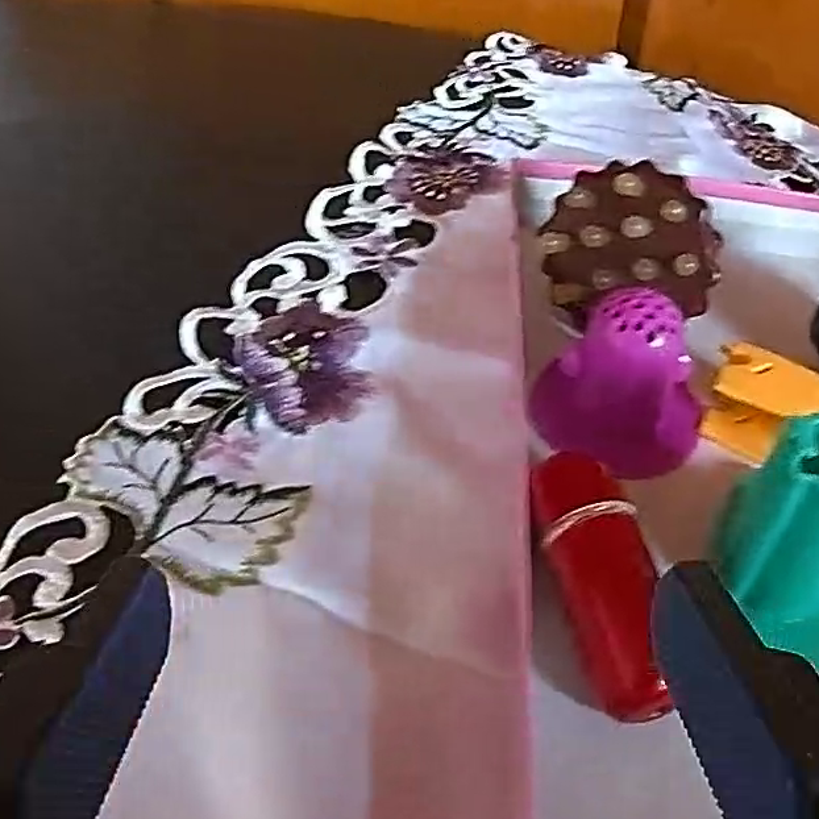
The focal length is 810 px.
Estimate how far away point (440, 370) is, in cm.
27.0
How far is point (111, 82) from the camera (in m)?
0.461
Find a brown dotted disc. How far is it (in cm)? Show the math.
Location: (628, 232)
Endpoints: (540, 253), (715, 233)
Apparent size = √((715 - 540)² + (253 - 233)²) = 176 px
Actual size ≈ 6.1 cm
Distance = focal length × actual size / apparent size = 810 × 6.1 / 176 = 28.1 cm
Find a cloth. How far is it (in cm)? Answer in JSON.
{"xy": [283, 618], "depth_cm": 19.6}
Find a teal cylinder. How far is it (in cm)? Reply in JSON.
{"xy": [806, 523], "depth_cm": 16.8}
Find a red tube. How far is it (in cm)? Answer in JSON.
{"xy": [598, 582], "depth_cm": 18.2}
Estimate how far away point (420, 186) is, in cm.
36.1
